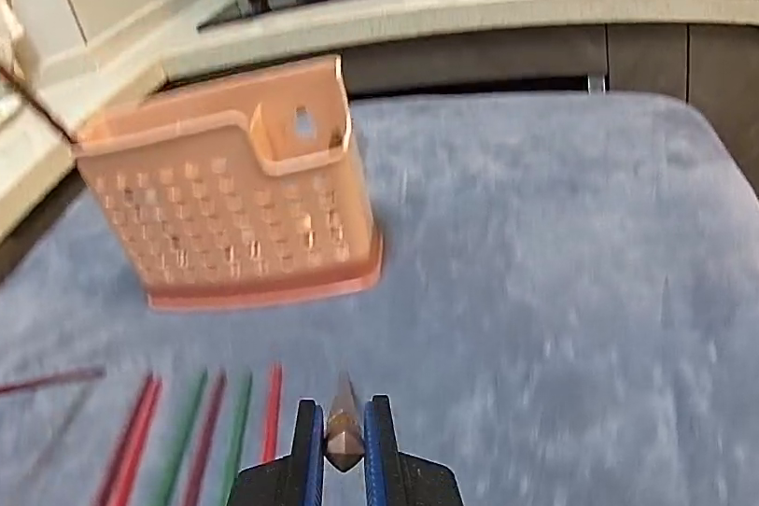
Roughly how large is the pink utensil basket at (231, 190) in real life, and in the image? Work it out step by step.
Actual span ≈ 16.2 cm
Edge pixels: (201, 84), (254, 305)
Span in the image = √((254 − 201)² + (305 − 84)²) = 227 px
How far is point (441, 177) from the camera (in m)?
0.485
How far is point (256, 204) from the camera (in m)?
0.362
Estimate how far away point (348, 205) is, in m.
0.367
